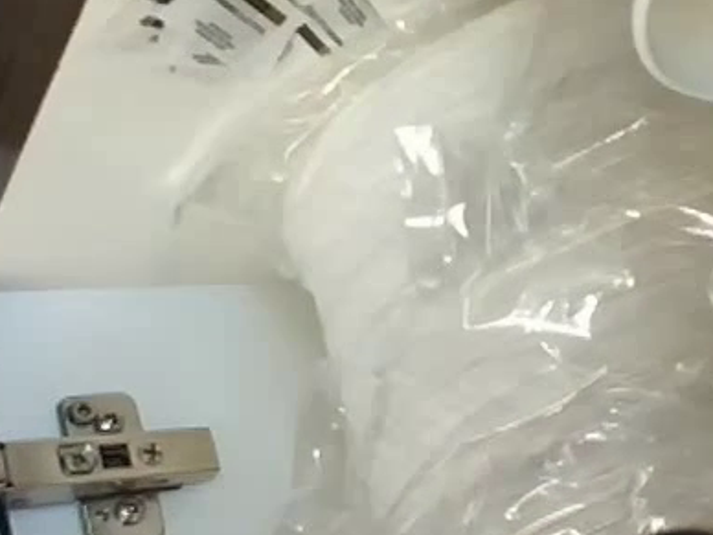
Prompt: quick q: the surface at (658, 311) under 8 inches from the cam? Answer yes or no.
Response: no

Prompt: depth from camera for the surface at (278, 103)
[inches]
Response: about 16.8 inches

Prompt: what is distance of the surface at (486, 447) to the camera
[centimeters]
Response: about 34.9 centimeters

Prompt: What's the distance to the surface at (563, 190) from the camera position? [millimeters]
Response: about 353 millimeters

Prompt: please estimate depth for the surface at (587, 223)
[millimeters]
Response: about 347 millimeters

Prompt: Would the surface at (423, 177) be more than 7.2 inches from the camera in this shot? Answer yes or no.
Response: yes

